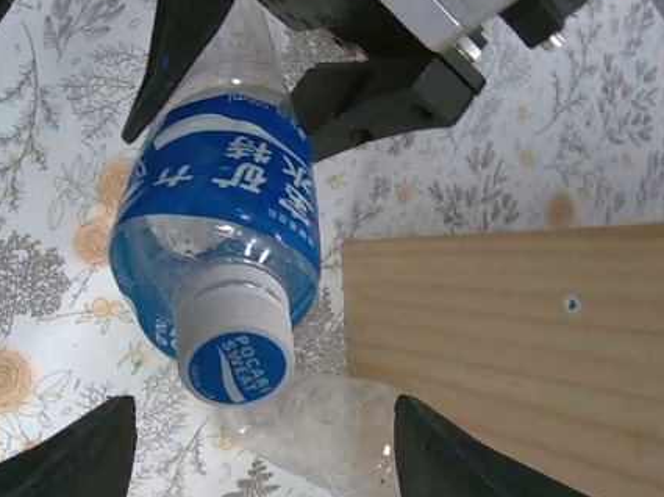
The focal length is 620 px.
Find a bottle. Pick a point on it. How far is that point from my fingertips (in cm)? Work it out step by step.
Where the fingertips would meet: at (263, 411), depth ≈ 14.9 cm
Bottle: at (214, 247), depth ≈ 16.3 cm
Ahead = object depth − fingertip depth = 16.3 − 14.9 = 1.4 cm
Right of the fingertips ≈ -1.3 cm
Down from the fingertips ≈ -4.1 cm
Total distance = √(ahead² + right² + down²) = √(1.4² + (-1.3)² + (-4.1)²) = 4.5 cm
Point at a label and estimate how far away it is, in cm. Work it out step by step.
Position in the image: (235, 368)
Opposite edges: (188, 368), (286, 368)
Size in the image = 286 − 188 = 98 px
True size ≈ 2.6 cm
Distance from the camera = focal length × true size / size in the image = 620 × 2.6 / 98 = 16.4 cm
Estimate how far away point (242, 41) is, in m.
0.216
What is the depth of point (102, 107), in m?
0.393
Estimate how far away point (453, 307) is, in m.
0.372
